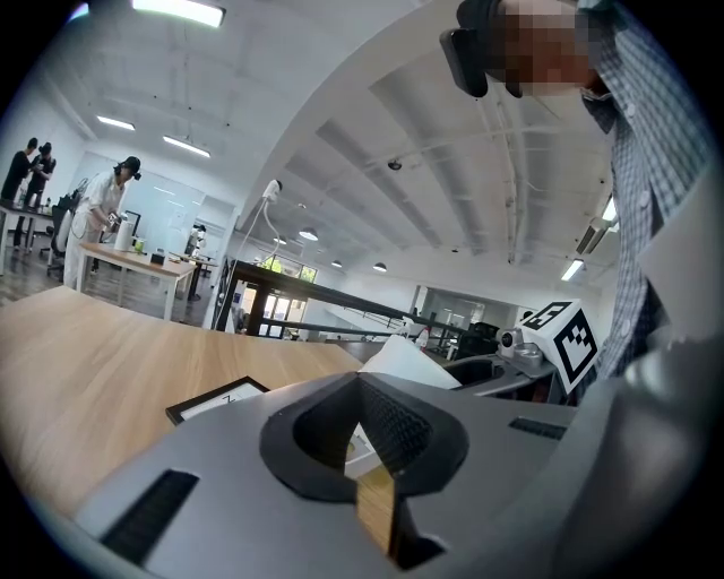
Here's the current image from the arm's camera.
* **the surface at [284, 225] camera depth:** 5.8 metres
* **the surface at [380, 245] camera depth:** 6.1 metres
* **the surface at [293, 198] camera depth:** 4.5 metres
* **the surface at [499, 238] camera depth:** 3.6 metres
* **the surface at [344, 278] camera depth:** 6.0 metres
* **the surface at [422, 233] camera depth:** 4.7 metres
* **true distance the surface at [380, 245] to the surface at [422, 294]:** 2.3 metres
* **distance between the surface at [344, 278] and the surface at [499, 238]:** 4.9 metres
